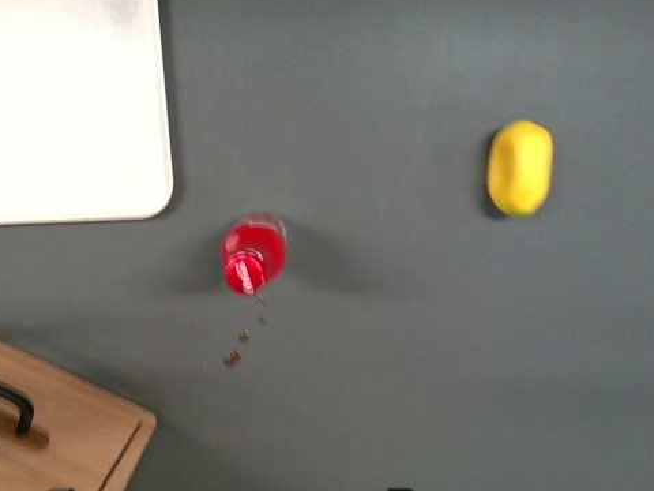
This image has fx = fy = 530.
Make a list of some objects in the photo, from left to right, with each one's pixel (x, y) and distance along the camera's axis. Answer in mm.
red bottle: [254, 250], 365 mm
yellow lemon: [519, 168], 449 mm

